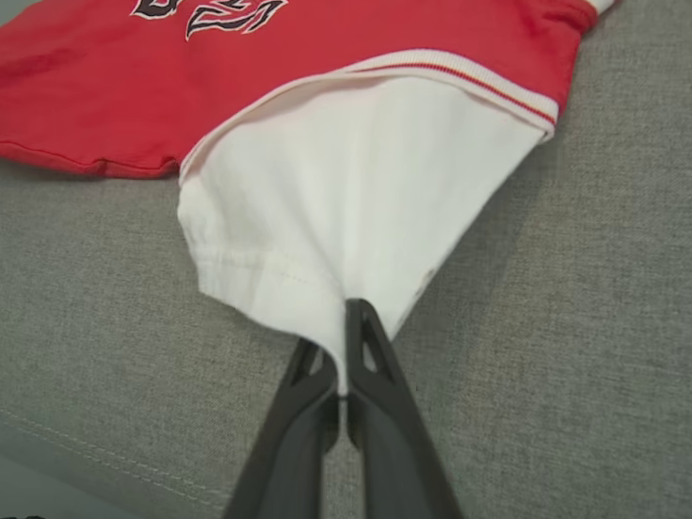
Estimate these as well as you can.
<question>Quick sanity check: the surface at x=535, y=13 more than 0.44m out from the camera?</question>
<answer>No</answer>
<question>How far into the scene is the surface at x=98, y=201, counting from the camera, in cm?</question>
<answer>About 23.5cm</answer>
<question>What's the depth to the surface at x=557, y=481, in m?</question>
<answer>About 0.130m</answer>
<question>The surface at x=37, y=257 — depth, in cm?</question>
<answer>About 23.3cm</answer>
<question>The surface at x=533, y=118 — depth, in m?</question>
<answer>About 0.160m</answer>
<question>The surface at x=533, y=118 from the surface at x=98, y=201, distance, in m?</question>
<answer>About 0.207m</answer>
